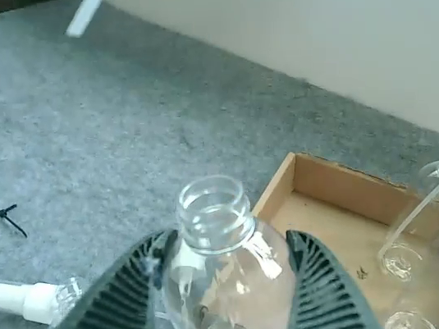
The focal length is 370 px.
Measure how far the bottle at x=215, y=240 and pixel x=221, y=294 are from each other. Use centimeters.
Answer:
about 1.6 cm
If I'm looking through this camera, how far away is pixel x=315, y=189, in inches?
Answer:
about 12.2 in
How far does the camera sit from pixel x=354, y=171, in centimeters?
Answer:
about 28.7 cm
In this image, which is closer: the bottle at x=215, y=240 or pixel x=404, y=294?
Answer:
the bottle at x=215, y=240
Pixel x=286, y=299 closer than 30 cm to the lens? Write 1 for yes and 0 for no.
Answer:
1
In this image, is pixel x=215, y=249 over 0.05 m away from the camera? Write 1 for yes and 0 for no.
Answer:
1
